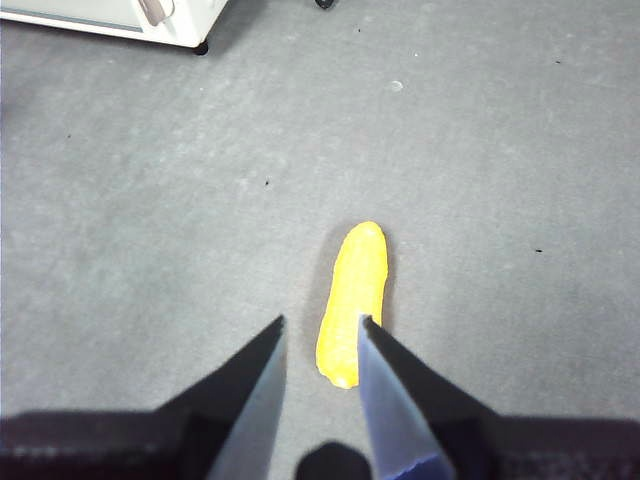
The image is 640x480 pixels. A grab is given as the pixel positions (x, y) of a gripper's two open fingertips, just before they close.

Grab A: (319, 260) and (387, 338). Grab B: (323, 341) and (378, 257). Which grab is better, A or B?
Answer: A

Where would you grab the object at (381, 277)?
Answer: [[317, 295], [394, 311]]

